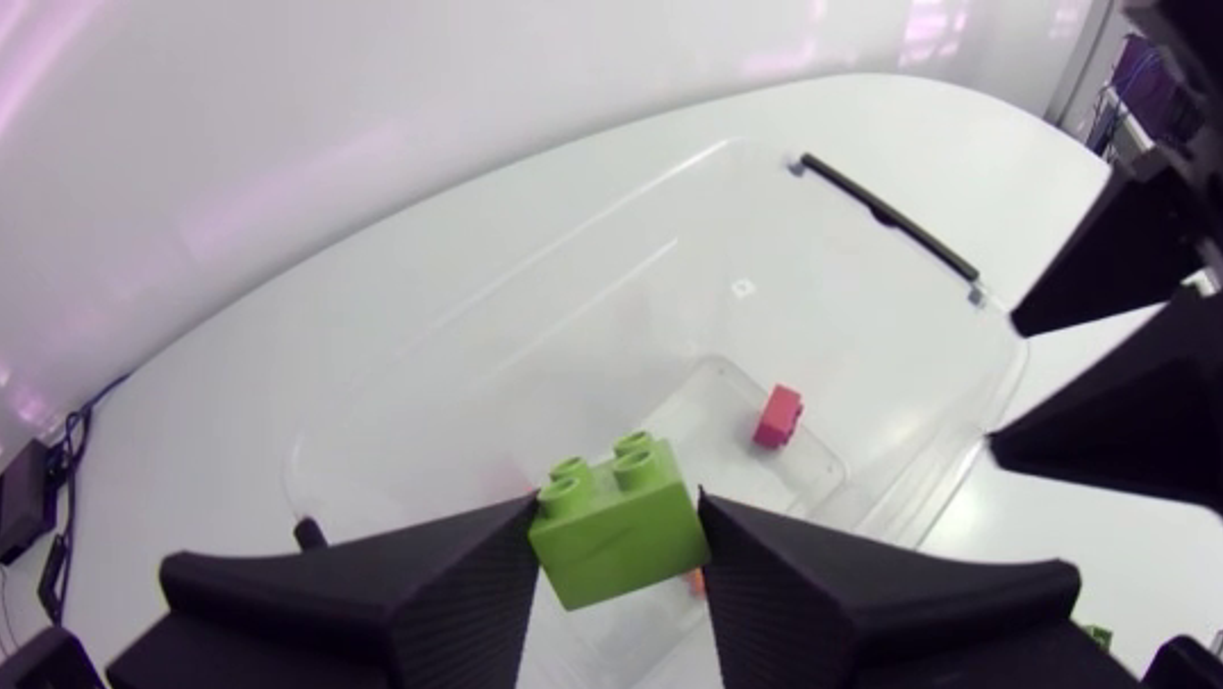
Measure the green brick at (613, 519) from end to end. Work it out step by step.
Physical span ≈ 3.0 cm
Endpoints: (535, 549), (684, 493)
Span in pixels = √((684 − 535)² + (549 − 493)²) = 159 px
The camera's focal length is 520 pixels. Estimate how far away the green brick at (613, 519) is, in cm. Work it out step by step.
Distance from the camera = focal length × physical span ÷ span in pixels = 520 × 3.0 ÷ 159 = 9.8 cm
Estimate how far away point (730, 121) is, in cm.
53.7
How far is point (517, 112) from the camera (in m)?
0.486
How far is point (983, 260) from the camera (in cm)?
42.0
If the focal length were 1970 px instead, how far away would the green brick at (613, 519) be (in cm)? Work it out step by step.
Distance from the camera = focal length × physical span ÷ span in pixels = 1970 × 3.0 ÷ 159 = 37.2 cm
